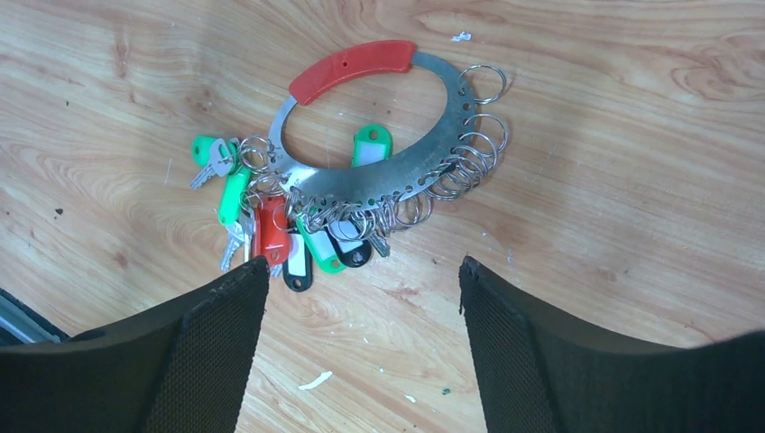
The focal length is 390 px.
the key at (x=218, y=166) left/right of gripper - Left.
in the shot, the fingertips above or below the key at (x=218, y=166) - Below.
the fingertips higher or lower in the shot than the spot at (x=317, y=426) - Higher.
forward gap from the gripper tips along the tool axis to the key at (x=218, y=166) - 4.6 in.
